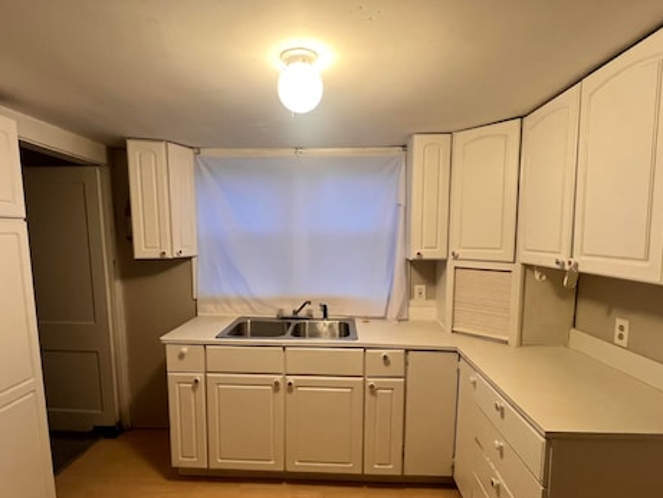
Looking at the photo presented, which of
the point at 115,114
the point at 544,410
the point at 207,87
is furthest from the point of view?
the point at 115,114

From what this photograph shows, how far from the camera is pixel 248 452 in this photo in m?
2.23

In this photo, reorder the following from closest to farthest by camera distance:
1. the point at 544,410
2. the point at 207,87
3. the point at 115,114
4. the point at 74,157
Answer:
1. the point at 544,410
2. the point at 207,87
3. the point at 115,114
4. the point at 74,157

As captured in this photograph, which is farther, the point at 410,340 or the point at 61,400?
the point at 61,400

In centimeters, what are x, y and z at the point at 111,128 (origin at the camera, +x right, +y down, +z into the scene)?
(-132, -71, 233)

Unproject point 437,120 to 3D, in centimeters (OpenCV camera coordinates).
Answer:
(59, -71, 221)

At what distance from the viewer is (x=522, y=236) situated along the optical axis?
2.10 metres

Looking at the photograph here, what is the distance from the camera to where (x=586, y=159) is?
1596mm

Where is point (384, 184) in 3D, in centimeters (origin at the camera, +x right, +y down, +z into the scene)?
(37, -44, 275)

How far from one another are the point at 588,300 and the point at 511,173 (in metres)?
0.79

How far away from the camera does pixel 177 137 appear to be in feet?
8.28

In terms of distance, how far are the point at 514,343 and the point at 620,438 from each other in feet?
3.07

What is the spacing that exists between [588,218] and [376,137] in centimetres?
136

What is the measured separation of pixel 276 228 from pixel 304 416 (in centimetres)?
131

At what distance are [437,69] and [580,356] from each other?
1.59 meters

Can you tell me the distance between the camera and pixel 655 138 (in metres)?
1.25

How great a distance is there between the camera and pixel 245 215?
2803mm

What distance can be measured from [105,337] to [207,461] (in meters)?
1.24

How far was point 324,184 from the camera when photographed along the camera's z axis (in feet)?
9.08

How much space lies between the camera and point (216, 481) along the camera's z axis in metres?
2.26

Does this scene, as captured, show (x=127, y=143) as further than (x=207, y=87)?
Yes

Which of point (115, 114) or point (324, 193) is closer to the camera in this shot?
point (115, 114)

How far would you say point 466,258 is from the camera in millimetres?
2369
